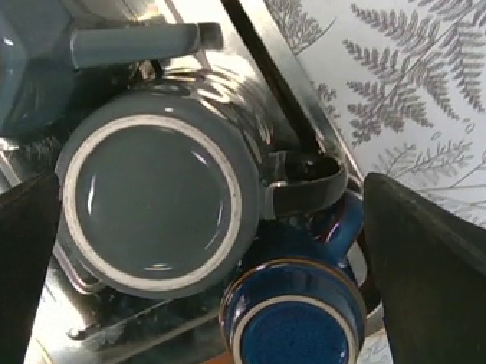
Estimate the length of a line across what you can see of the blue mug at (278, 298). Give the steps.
Physical size ≈ 6.0 cm
Opposite edges: (221, 300), (362, 296)
Apparent size = √((362 - 221)² + (300 - 296)²) = 141 px
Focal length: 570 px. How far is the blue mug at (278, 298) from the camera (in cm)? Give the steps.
Distance from the camera = focal length × physical size / apparent size = 570 × 6.0 / 141 = 24.3 cm
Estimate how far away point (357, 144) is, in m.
0.29
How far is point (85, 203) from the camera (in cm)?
22.1
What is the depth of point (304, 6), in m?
0.28
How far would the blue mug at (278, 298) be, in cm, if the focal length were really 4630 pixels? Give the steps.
Distance from the camera = focal length × physical size / apparent size = 4630 × 6.0 / 141 = 197.0 cm
